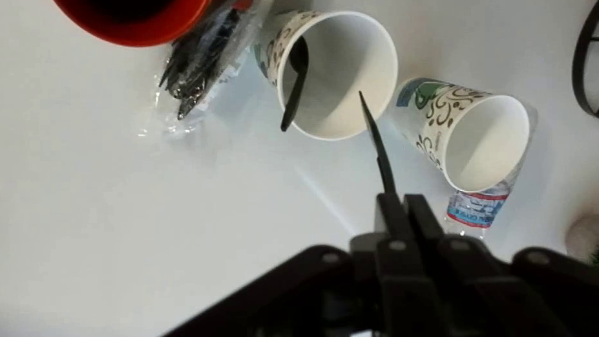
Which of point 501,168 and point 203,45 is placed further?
point 501,168

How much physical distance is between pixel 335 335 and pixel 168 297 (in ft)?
1.28

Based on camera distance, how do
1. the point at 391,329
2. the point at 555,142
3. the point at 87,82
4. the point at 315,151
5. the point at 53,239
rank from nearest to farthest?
the point at 391,329 < the point at 87,82 < the point at 53,239 < the point at 315,151 < the point at 555,142

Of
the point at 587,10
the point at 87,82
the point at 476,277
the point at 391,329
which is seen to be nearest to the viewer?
the point at 391,329

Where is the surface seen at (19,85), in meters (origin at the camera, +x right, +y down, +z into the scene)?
(-0.203, -0.060, 0.352)

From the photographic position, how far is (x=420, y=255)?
0.13 meters

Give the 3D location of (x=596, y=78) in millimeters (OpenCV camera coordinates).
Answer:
(362, -109, 570)

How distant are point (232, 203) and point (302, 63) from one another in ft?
0.52

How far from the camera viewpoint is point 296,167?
0.47 m

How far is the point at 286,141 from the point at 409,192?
0.559 ft

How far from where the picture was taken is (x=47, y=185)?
388 mm

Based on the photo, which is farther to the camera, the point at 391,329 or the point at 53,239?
the point at 53,239

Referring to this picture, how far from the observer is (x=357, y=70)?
370 millimetres

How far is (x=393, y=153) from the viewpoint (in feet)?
1.65

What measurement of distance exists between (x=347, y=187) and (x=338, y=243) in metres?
0.07

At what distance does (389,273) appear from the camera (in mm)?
109

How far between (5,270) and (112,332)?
0.388ft

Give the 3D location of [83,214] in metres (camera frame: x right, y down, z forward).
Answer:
(-0.184, 0.039, 0.409)

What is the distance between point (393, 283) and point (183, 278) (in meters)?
0.40

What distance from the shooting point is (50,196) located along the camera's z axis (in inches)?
15.46

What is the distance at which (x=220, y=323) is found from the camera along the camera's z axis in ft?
0.32

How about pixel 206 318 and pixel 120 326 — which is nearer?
pixel 206 318

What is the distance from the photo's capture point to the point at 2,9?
0.33 m
